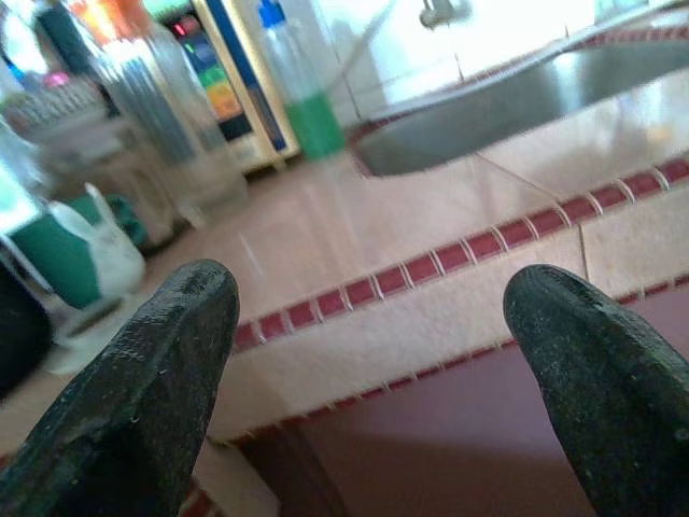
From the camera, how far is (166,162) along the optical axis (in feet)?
1.598

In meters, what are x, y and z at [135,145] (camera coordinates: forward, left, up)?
(0.472, 0.232, 0.125)

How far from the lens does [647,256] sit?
261 millimetres

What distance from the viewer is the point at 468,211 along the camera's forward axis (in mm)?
295

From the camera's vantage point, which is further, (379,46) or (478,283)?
(379,46)

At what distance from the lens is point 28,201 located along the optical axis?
48.0 centimetres

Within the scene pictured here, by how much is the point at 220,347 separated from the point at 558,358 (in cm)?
6.7

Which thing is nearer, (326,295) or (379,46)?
(326,295)

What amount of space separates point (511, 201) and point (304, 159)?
1.312 feet

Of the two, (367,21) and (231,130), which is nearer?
(231,130)

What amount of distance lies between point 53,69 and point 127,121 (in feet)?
0.635

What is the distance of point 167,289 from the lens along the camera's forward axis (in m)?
0.084

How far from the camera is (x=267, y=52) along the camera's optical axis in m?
0.542

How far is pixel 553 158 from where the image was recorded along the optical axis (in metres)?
0.314

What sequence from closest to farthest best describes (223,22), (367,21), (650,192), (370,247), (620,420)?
(620,420), (650,192), (370,247), (223,22), (367,21)

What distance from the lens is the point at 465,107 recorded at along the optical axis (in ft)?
2.249

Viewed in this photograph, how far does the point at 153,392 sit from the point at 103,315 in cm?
37.3

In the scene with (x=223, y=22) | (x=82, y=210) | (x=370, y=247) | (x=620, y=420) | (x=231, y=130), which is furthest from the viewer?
(x=231, y=130)

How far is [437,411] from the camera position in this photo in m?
0.383

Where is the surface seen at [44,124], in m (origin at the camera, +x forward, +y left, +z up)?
(0.426, 0.299, 0.135)

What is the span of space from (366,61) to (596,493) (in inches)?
29.72

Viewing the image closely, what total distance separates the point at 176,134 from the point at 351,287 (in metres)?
0.325

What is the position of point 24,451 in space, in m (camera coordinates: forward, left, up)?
(0.055, 0.041, -0.024)
